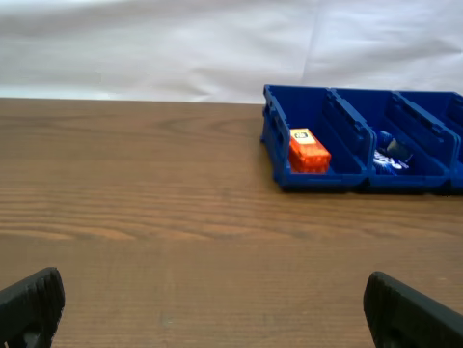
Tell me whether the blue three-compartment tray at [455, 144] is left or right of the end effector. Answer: right
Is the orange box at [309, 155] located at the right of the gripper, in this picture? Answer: yes
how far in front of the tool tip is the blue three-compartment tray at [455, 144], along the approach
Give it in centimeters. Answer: ~27.9 centimeters
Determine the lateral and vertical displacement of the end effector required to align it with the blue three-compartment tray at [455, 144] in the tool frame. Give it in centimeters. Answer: right: 26.6 centimeters, down: 5.3 centimeters
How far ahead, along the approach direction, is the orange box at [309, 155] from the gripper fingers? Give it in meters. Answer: ~0.281 meters
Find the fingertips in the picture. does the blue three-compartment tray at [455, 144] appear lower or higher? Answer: higher
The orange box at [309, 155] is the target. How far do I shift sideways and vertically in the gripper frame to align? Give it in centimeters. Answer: right: 10.3 centimeters, down: 7.2 centimeters
